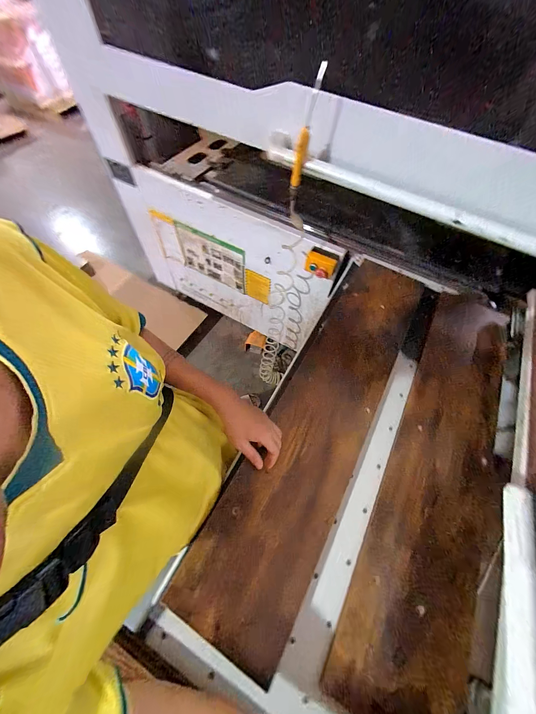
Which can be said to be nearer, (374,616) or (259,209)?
(374,616)

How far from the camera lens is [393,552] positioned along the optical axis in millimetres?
484

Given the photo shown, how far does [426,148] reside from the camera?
1.884 ft

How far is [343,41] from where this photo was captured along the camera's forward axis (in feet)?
1.487

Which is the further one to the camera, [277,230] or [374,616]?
[277,230]

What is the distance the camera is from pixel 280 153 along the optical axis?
63.5 centimetres

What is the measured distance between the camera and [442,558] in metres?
0.471

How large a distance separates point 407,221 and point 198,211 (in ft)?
2.675

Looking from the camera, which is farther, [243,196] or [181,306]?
[181,306]

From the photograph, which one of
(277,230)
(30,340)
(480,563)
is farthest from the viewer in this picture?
(277,230)

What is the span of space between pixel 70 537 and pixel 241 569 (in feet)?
1.189

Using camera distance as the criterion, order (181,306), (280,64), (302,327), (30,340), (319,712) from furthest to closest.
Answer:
(181,306), (302,327), (280,64), (319,712), (30,340)

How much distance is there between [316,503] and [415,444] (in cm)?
27.5

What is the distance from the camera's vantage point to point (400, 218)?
869 mm

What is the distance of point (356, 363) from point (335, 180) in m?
0.456

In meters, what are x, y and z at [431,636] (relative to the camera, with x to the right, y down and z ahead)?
(0.278, 0.476, 0.424)

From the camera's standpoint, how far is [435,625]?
1.415 feet

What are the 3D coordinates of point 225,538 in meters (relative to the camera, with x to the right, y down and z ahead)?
(-0.081, 0.345, 0.474)

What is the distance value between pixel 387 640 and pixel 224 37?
1156 millimetres

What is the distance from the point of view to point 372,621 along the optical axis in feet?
1.432

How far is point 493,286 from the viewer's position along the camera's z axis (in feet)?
2.912

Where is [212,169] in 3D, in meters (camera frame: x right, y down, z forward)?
(-0.230, -0.785, 1.043)

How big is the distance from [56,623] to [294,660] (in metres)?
0.416
